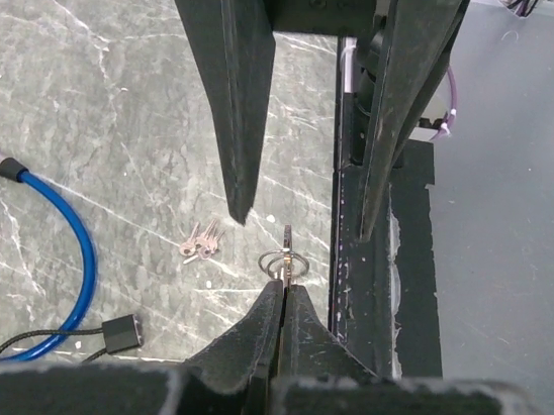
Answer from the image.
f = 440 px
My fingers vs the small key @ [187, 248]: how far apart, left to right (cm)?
13.1 left
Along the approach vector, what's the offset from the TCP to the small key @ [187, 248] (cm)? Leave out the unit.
22.4
